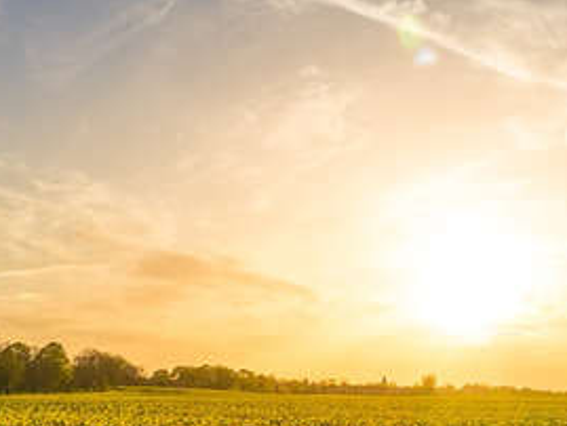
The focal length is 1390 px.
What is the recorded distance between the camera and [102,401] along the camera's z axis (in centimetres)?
7343

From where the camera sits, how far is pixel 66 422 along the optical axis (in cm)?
3509

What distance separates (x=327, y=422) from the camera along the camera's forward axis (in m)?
39.2

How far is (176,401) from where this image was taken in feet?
258

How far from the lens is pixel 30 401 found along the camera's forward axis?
7128 centimetres

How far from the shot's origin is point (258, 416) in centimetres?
4585
